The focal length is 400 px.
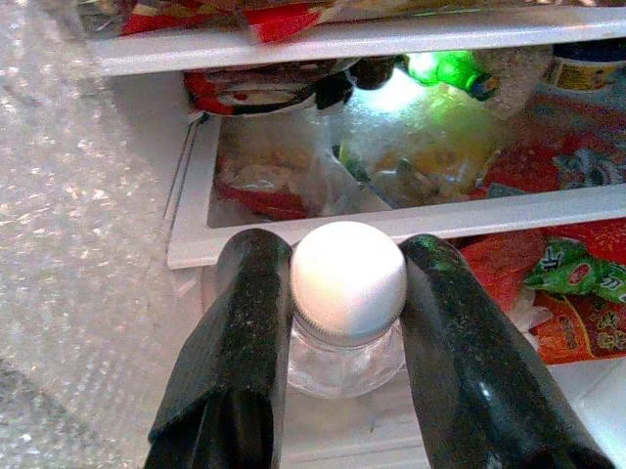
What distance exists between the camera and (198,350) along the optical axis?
0.06m

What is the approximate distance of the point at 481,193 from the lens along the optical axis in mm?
446

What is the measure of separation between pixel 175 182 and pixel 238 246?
0.24m

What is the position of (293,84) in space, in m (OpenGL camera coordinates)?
(-0.022, 0.142, -0.377)

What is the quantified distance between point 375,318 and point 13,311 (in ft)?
0.43

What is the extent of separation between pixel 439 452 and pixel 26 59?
0.17 meters

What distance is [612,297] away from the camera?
1.394 feet

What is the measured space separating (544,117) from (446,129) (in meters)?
0.12

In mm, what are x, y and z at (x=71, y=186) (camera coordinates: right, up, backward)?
(-98, 19, -159)

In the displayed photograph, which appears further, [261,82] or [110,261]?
[261,82]

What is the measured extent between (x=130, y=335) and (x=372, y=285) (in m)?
0.18

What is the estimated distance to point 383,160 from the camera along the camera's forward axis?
475 millimetres

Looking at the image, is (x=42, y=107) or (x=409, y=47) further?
(x=409, y=47)

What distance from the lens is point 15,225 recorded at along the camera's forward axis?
0.13 metres

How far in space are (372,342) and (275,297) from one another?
0.03 metres

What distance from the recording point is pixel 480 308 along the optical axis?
0.07m

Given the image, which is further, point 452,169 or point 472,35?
point 452,169

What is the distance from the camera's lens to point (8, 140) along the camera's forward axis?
12.9 cm

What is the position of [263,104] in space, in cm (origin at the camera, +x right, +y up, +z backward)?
(-5.2, 12.7, -38.8)

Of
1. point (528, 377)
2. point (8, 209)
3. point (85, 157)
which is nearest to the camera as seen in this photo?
point (528, 377)

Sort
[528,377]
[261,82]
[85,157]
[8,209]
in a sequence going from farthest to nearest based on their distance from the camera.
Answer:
[261,82] → [85,157] → [8,209] → [528,377]

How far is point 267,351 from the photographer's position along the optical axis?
0.203 ft

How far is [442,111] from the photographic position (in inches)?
18.91
